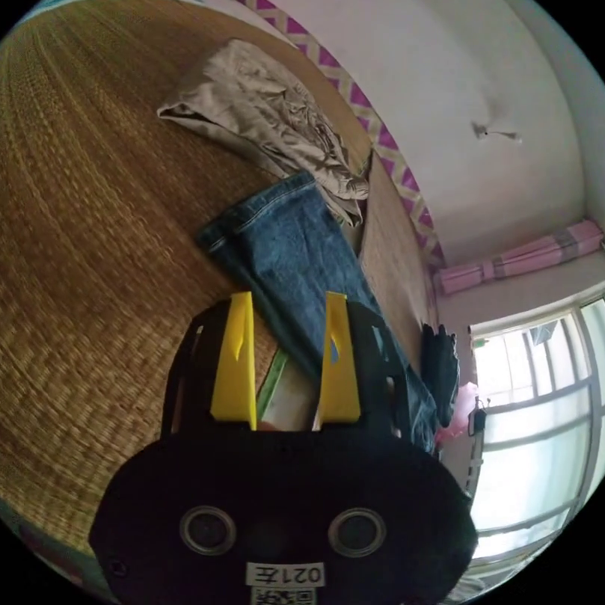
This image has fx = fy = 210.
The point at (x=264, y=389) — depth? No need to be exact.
Approximately 22 cm
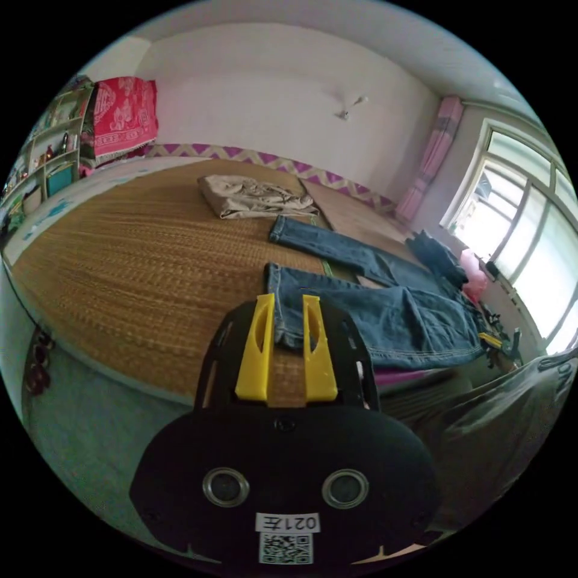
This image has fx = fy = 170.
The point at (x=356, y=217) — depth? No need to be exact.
Approximately 110 cm
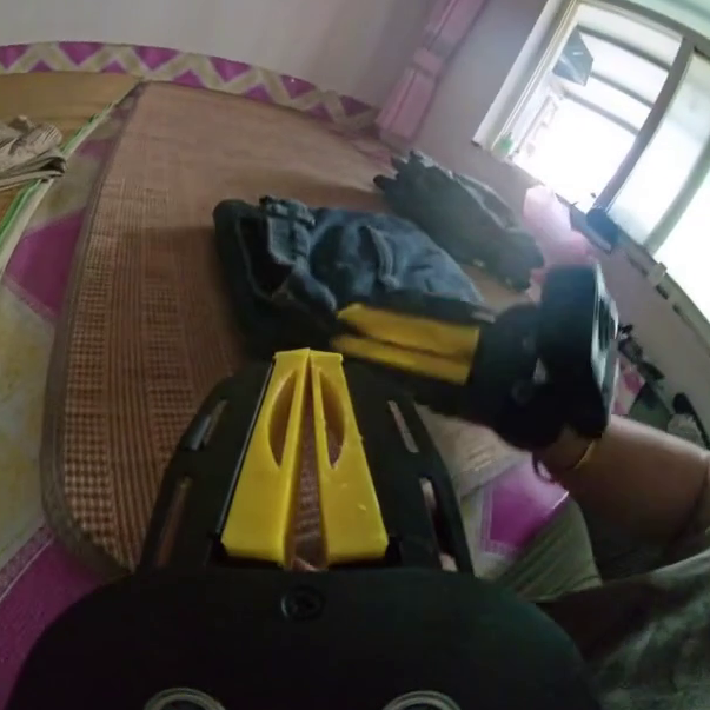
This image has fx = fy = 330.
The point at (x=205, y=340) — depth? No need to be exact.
Approximately 31 cm
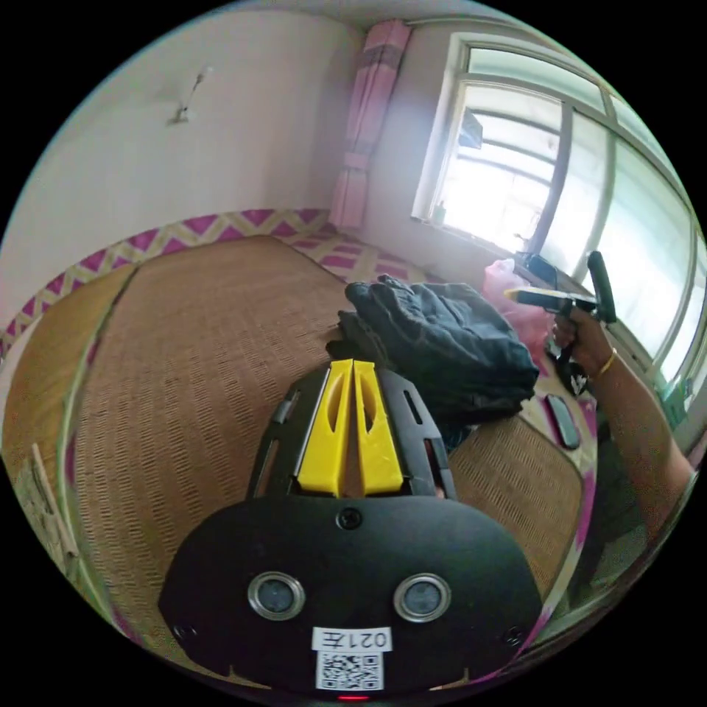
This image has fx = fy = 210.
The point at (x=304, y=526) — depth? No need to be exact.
Approximately 4 cm
